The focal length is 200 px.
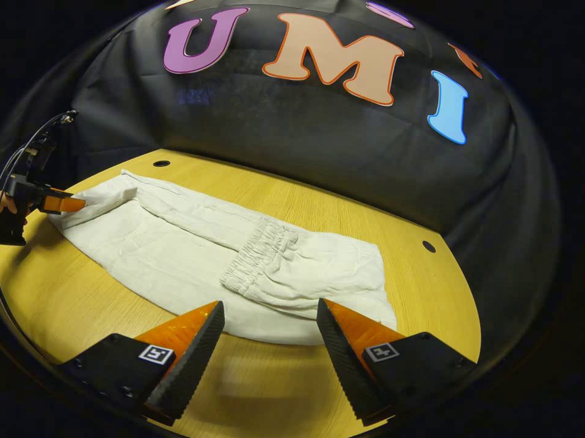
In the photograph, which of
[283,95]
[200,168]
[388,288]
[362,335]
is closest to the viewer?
[362,335]

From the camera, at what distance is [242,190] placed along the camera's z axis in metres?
0.50

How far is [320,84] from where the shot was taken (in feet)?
1.31

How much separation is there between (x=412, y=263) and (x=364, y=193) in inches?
11.51

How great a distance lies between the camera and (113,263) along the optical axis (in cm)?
18.6

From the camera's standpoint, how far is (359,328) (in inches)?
3.88

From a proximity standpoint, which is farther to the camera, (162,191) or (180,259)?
(162,191)

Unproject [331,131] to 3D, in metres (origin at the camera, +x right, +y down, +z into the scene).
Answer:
(0.115, -0.273, 0.486)

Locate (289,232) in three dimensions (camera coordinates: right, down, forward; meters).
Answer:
(-0.005, 0.024, 0.301)

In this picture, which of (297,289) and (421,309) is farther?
(421,309)

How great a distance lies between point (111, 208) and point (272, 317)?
37.9 cm

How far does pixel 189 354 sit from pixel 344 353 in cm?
8.0

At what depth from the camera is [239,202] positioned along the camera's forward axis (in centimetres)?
43.8

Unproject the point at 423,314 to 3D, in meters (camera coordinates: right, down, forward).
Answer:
(0.265, 0.204, 0.274)

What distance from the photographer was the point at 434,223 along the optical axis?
60.7cm

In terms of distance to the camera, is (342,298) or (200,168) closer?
(342,298)

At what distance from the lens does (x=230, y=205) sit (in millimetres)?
385

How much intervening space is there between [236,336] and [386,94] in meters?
0.67

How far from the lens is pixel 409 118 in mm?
415

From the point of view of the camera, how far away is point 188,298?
194 mm

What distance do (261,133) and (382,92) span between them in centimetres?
38.1

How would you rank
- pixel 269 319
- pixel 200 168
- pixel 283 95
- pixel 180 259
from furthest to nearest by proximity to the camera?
1. pixel 200 168
2. pixel 283 95
3. pixel 180 259
4. pixel 269 319

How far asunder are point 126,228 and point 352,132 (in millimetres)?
587
